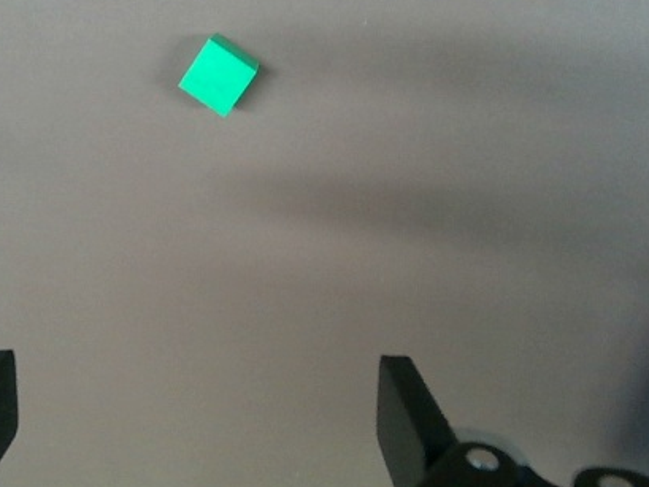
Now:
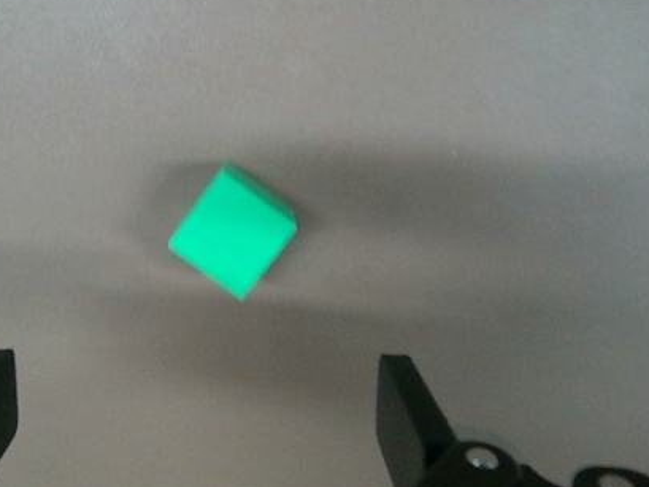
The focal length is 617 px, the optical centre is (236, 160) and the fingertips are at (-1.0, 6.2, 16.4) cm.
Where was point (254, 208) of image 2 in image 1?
[230, 62]
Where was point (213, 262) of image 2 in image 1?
[206, 95]
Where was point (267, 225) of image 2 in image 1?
[238, 71]
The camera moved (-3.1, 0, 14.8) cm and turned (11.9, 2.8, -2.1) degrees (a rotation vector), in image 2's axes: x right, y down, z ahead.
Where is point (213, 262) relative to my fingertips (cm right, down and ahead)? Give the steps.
Match in image 1: (206, 95)
Lens distortion: small
Corrected for the turn = (206, 95) rotated by (-11.9, -2.8, 2.1) degrees = (176, 222)
Disparity in y = 222 - 262 = -40 px
Pixels from centre = 222 - 160 = 62 px
Depth = (focal length * move down - pixels from centre * move ahead) / disparity = (617 * 0 - 62 * 14.8) / (-40) = (0 - 917.6) / (-40) = -917.6 / (-40) = 22.9 cm
Right of the camera = (x - centre x) * depth / focal length = (213 - 236) * 22.9 / 617 = -0.9 cm
Down from the camera = (y - centre y) * depth / focal length = (262 - 160) * 22.9 / 617 = 3.8 cm
From the fingertips = (right, down, depth) - fingertips = (-0.9, 3.8, 22.9) - (-1.0, 6.2, 16.4) = (0.1, -2.4, 6.5) cm
Between the fingers? no
